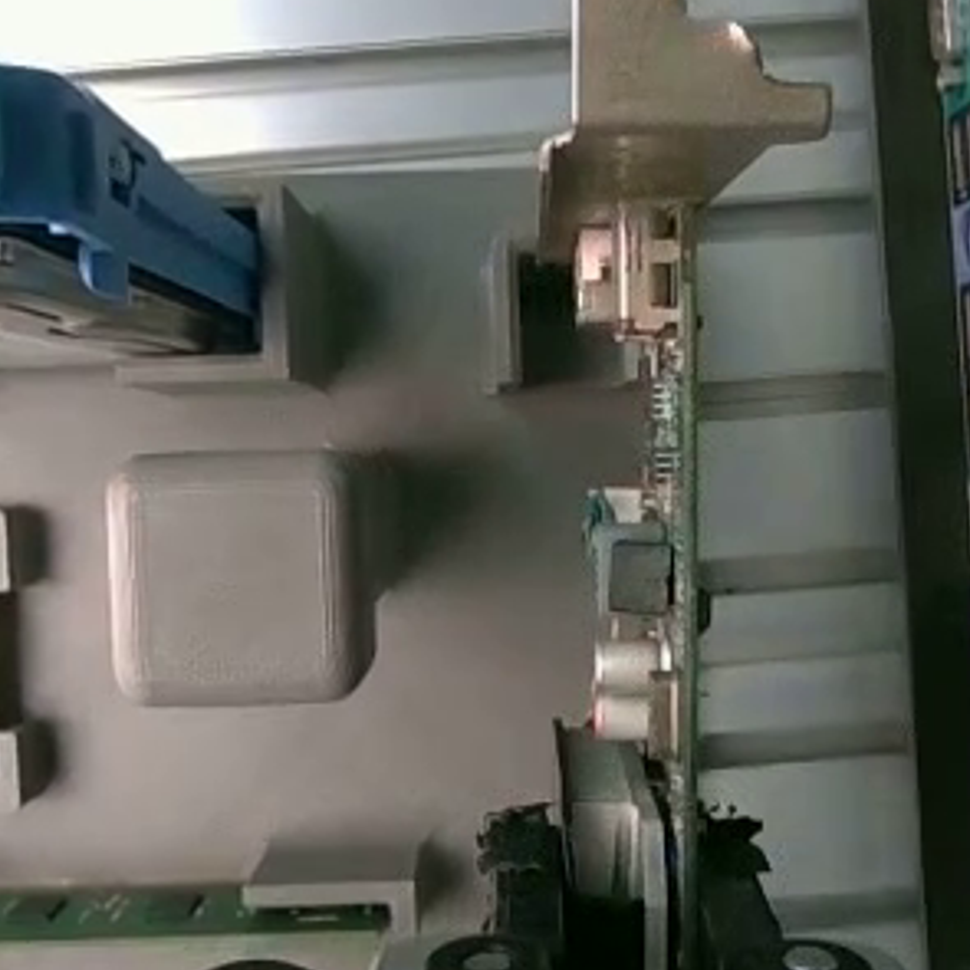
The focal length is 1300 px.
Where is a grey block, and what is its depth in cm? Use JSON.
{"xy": [241, 554], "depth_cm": 14.6}
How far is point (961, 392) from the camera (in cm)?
27.4
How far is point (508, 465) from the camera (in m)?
0.287
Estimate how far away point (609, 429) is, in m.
0.287
